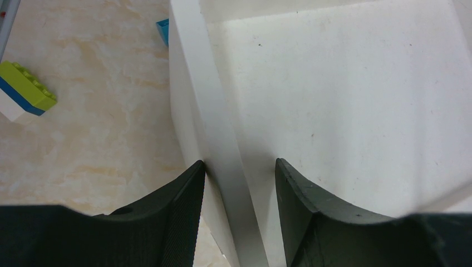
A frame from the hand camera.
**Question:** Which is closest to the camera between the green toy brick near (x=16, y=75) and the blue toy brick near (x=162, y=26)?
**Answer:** The green toy brick

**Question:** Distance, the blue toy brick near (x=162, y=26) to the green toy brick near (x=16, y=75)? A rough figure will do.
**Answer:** 202 millimetres

